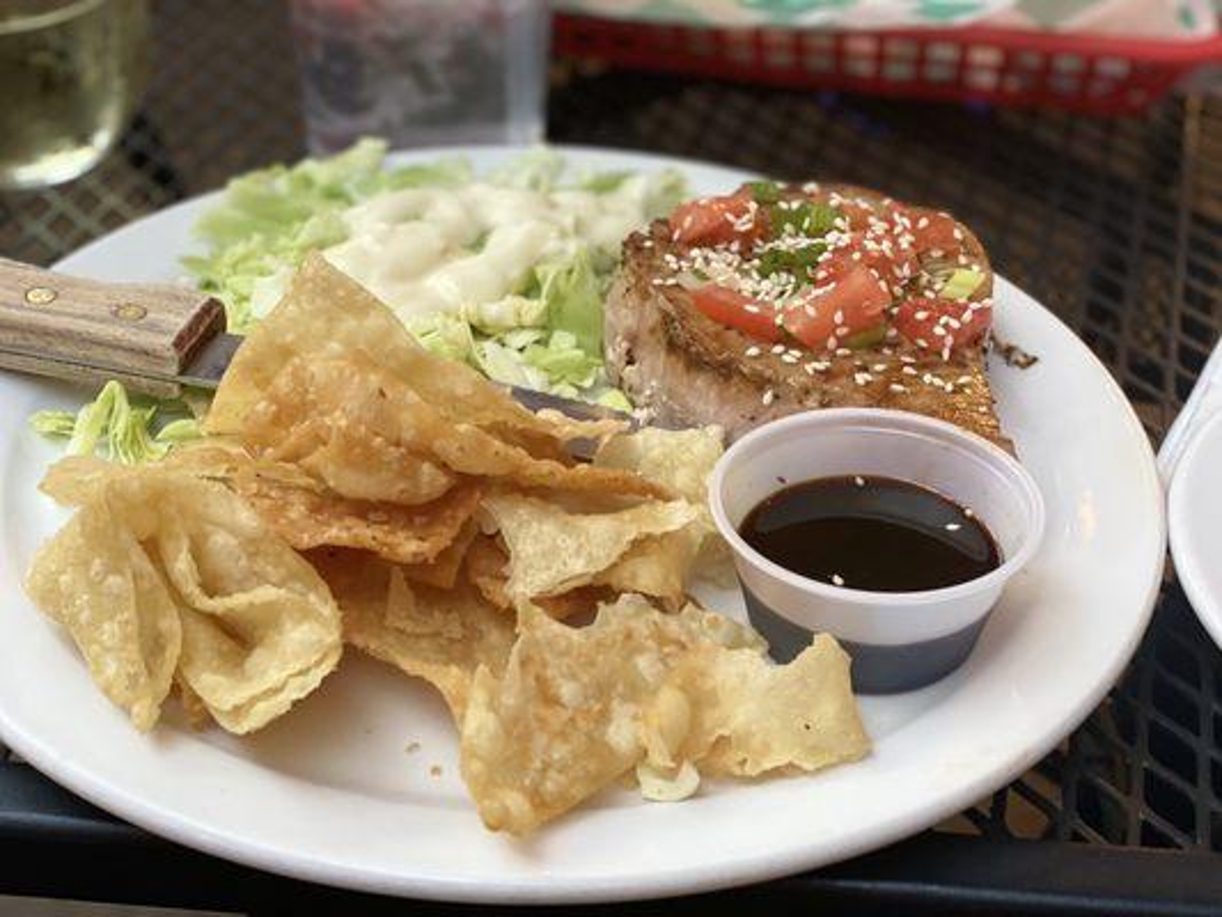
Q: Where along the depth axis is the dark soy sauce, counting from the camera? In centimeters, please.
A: About 48.0 centimetres.
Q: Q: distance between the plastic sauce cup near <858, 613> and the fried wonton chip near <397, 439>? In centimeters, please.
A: About 9.5 centimetres.
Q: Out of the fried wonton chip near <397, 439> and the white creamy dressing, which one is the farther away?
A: The white creamy dressing.
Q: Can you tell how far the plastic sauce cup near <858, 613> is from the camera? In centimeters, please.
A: About 45.8 centimetres.
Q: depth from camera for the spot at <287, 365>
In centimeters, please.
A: About 48.2 centimetres.
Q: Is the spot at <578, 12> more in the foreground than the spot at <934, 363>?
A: Nope.
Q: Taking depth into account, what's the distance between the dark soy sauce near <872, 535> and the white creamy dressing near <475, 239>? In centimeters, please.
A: About 17.0 centimetres.
